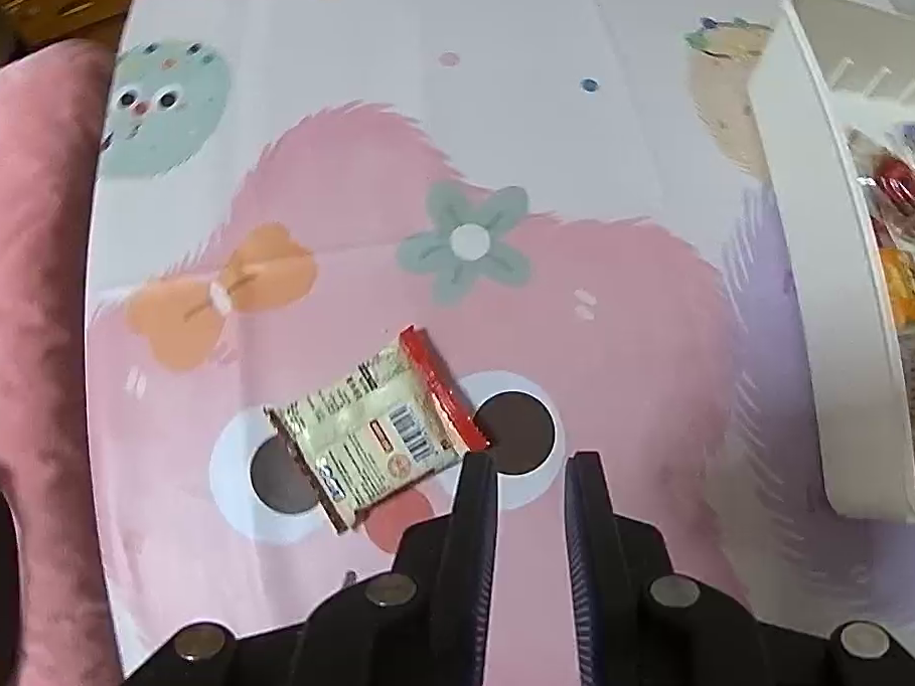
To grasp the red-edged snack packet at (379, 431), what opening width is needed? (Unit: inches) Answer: roughly 2.5 in
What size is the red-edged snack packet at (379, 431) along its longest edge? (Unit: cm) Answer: My estimate is 9.1 cm.
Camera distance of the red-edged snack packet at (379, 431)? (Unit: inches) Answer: Maybe 11.8 in.
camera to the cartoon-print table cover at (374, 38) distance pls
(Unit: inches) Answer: Depth: 14.9 in.
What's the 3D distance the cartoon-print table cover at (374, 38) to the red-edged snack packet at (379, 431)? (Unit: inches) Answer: Around 10.1 in, point to point.
